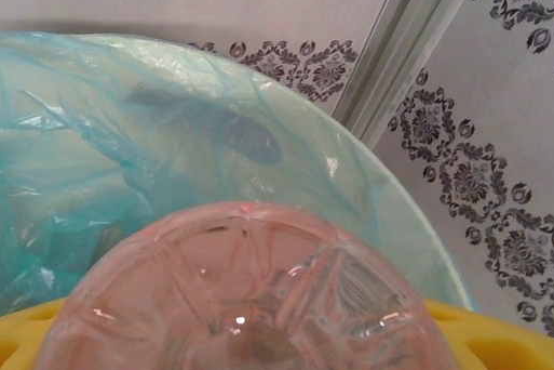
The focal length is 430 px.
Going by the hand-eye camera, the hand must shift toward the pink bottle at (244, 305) up.
